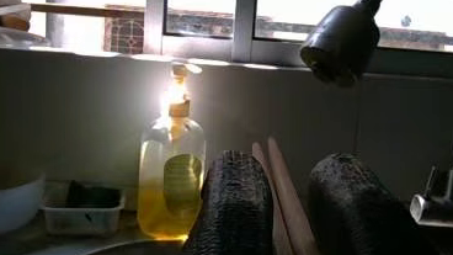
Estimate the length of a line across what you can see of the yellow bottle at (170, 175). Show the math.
Actual size ≈ 19.0 cm
Edges: (167, 237), (178, 64)
Size in pixels = sqrt((178 - 167)^2 + (237 - 64)^2) = 173 px
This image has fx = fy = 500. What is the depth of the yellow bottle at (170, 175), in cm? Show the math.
Depth = focal length * actual size / size in pixels = 500 * 19.0 / 173 = 54.9 cm
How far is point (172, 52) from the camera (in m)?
0.66
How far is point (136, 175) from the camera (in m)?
0.60
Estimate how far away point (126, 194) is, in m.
0.60
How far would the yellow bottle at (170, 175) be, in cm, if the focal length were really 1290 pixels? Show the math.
Depth = focal length * actual size / size in pixels = 1290 * 19.0 / 173 = 141.7 cm
